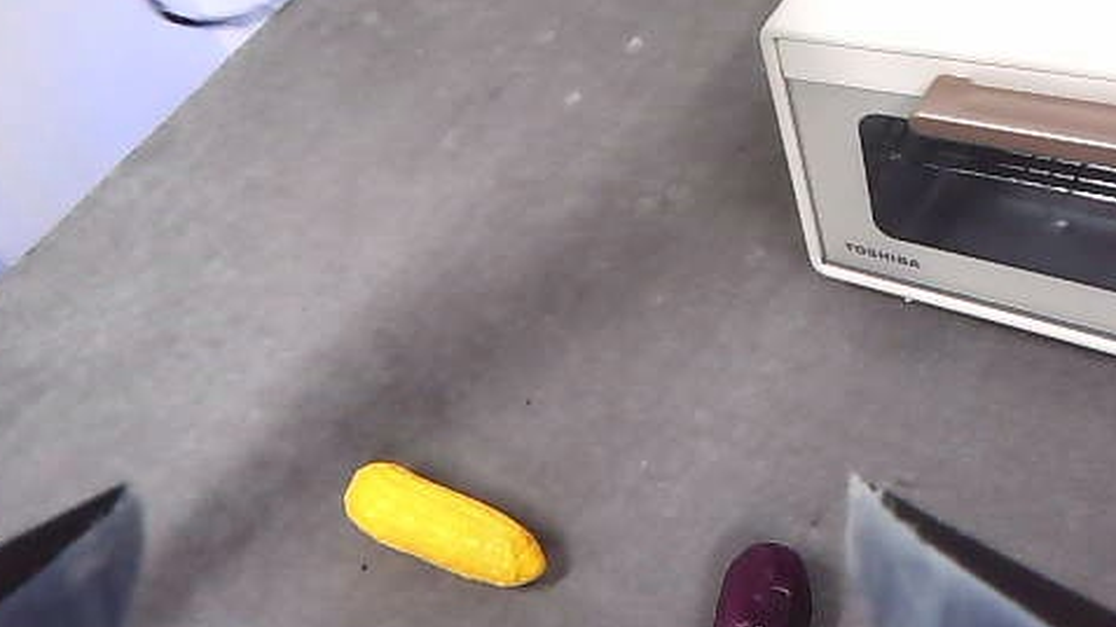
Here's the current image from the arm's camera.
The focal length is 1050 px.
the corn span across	41 mm
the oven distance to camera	417 mm
